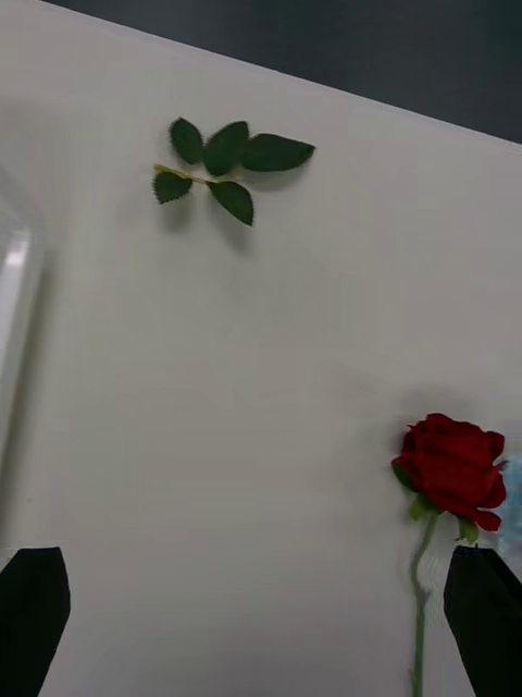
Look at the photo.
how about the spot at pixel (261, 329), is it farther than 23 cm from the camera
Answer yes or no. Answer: Yes.
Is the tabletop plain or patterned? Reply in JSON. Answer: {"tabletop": "plain"}
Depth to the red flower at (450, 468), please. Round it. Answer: Approximately 31 cm.
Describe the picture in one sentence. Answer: A red rose with a green stem and a separate sprig of green leaves lie on a pale surface, with dark gripper fingers at the lower corners and part of a clear or whitish container at the left edge.
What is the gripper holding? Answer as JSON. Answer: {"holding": null}
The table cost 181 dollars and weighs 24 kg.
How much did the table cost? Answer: The table cost 181 dollars.
